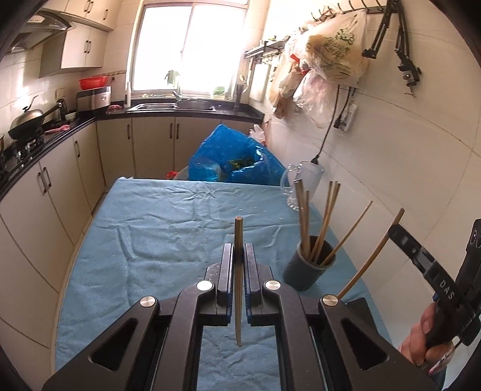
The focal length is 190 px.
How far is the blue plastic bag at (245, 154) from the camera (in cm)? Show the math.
Physical size ≈ 36.5 cm
Edges: (196, 152), (275, 156)
Apparent size = √((275 - 196)² + (156 - 152)²) = 79 px
Distance from the camera = focal length × physical size / apparent size = 190 × 36.5 / 79 = 87.8 cm
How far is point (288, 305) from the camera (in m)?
0.065
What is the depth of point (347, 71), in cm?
41.2
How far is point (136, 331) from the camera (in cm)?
4.8
